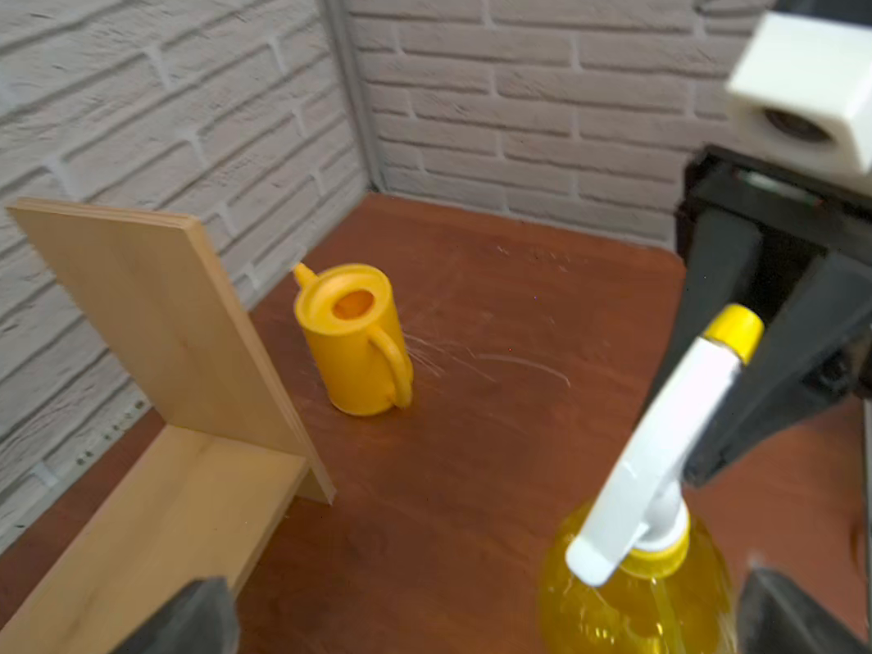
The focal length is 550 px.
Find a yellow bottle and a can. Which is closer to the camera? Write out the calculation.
Yellow bottle: at (636, 633), depth: about 18.5 cm
Can: at (353, 344), depth: about 52.1 cm
Comparison: 18.5 < 52.1
Closer: yellow bottle
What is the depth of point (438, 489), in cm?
51.5
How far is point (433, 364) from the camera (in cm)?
61.9
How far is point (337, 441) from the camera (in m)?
0.562
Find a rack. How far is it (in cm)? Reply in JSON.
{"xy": [124, 541], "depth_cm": 42.4}
